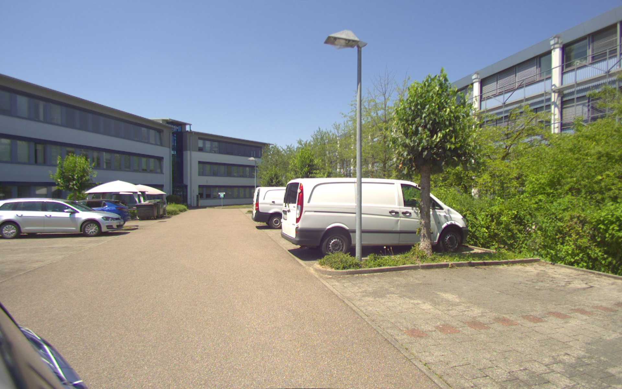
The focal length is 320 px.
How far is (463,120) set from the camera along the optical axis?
626 centimetres

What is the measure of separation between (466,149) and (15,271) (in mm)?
9785

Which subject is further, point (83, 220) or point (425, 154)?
point (83, 220)

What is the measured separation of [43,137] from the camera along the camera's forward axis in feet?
81.7

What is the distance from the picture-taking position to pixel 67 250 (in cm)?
955

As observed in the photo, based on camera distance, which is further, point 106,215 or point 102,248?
point 106,215

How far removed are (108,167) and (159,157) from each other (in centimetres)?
714

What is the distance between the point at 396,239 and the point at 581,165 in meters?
5.25

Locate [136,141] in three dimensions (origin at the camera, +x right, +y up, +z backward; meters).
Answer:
(-18.49, 5.54, -35.32)

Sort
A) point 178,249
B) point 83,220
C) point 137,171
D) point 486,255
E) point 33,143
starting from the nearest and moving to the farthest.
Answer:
point 486,255
point 178,249
point 83,220
point 33,143
point 137,171

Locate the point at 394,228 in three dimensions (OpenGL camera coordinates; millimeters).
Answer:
(2116, -821, -7783)

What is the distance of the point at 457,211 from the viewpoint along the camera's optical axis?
844 centimetres

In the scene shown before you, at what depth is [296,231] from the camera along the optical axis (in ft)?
24.0

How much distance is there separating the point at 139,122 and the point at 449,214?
116 ft

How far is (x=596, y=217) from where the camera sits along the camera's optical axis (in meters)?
6.30

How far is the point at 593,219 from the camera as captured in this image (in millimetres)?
6524

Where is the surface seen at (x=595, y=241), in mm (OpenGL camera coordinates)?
(5687, -913, -6343)

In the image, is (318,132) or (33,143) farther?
(318,132)

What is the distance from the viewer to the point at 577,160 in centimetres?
843

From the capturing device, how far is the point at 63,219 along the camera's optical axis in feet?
40.4

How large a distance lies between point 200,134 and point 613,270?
4348cm

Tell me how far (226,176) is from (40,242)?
36899 mm

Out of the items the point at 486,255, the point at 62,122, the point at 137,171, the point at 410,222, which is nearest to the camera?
the point at 486,255
